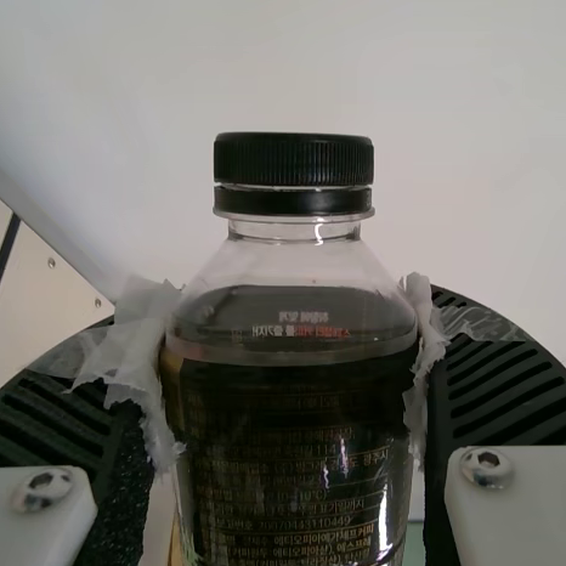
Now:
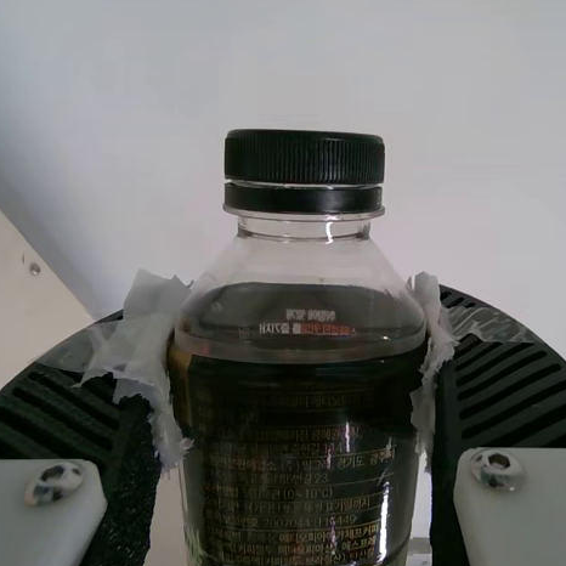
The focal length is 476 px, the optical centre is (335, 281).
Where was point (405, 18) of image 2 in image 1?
out of view
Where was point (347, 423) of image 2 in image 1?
moved
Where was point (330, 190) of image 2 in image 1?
moved
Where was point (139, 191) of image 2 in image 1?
[31, 20]
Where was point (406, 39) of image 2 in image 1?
out of view
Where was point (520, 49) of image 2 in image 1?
out of view
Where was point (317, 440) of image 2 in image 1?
moved
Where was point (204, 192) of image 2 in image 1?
[119, 21]
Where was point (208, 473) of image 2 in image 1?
on the gripper
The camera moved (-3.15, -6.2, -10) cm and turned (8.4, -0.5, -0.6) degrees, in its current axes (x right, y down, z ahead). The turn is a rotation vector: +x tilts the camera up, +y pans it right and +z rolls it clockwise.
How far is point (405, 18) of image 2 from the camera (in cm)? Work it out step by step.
Same point in image 1: out of view, so can't triangulate
Depth ≈ 38.0 cm
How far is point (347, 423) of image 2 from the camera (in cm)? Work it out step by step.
Same point in image 1: it moved, so can't triangulate
Depth ≈ 9.2 cm
